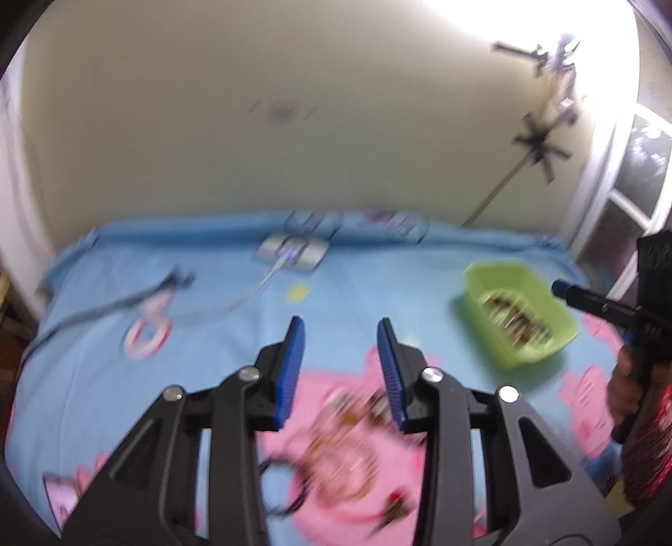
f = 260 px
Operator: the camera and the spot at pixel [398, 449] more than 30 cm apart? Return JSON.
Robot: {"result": false}
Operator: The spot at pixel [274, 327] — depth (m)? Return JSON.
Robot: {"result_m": 0.293}
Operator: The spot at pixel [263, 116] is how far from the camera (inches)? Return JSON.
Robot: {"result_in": 11.8}
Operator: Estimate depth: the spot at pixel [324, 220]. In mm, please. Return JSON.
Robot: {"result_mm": 404}
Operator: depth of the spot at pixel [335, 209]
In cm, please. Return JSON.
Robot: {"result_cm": 41.8}
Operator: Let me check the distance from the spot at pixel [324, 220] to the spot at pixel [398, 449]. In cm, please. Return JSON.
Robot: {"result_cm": 33.2}
